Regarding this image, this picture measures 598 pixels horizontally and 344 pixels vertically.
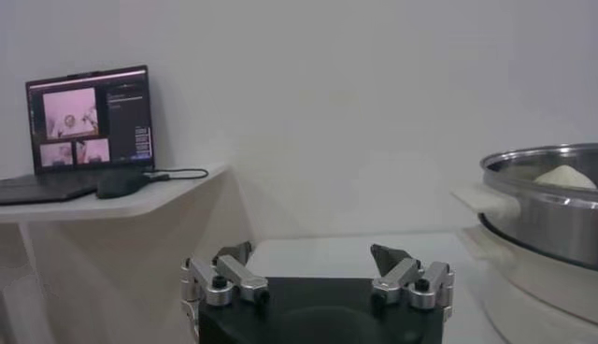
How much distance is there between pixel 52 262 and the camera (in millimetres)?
905

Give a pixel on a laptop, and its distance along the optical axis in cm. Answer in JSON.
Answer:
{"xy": [90, 121], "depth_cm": 76.4}

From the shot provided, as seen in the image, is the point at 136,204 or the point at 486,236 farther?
the point at 136,204

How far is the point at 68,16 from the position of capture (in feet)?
2.53

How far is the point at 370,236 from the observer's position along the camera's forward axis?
2.424 ft

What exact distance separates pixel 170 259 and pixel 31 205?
396 mm

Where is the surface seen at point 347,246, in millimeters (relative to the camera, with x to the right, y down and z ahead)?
(107, 166, 703)

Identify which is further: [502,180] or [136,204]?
[136,204]

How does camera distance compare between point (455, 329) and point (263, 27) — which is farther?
point (263, 27)

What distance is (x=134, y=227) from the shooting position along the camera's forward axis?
847mm

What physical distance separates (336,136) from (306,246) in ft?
0.87

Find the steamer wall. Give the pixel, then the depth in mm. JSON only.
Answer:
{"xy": [550, 210], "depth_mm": 289}

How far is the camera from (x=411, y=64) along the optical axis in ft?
2.22

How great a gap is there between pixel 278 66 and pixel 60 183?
52.8 centimetres

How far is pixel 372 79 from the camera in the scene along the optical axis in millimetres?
695

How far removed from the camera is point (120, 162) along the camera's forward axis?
29.69 inches

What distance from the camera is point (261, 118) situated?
746 mm

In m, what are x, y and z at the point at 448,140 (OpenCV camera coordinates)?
(0.337, -0.074, 0.695)

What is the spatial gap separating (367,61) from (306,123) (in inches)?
7.77
